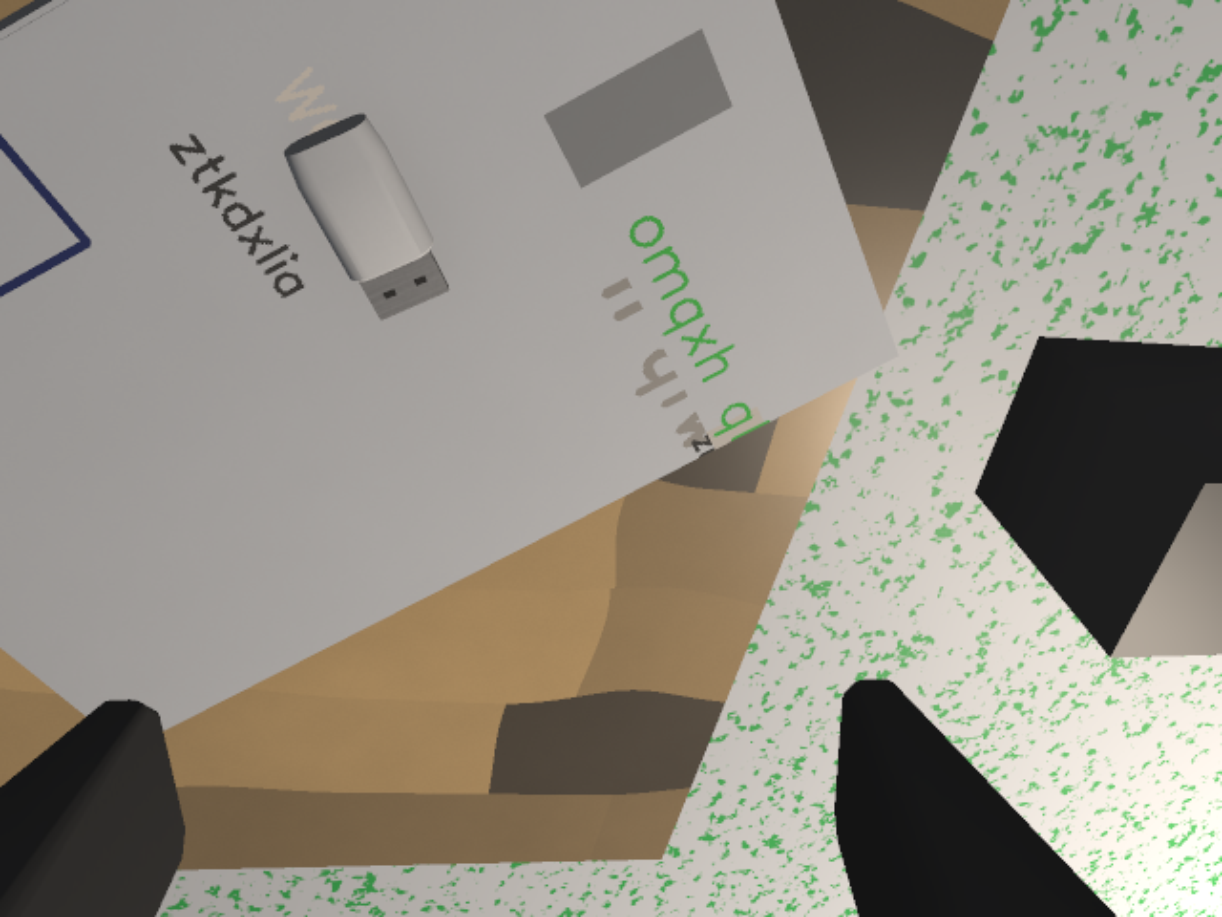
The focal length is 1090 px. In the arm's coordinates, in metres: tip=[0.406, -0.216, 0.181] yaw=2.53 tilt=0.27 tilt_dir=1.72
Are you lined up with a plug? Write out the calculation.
Plug: at (367, 214)
Spot straight below the gripper: (422, 242)
Offset right in the picture ≈ -0.008 m
Offset up in the picture ≈ 0.006 m
Picture right, in the arm's axes = (cos(yaw), sin(yaw)) = (cos(2.53), sin(2.53)) = (-0.819, 0.574)
Picture up, in the arm's axes = (-sin(yaw), cos(yaw)) = (-0.574, -0.819)
Move = offset right × picture right + offset up × picture up = -0.008 × (-0.819, 0.574) + 0.006 × (-0.574, -0.819) = (0.003, -0.010) m
Target = tip + move = (0.406, -0.216) + (0.003, -0.010) = (0.409, -0.226) m
Distance to move = √(0.003² + (-0.010)²) = 0.010 m
Lined up (within 0.02 m)? 0.010 < 0.02, so yes
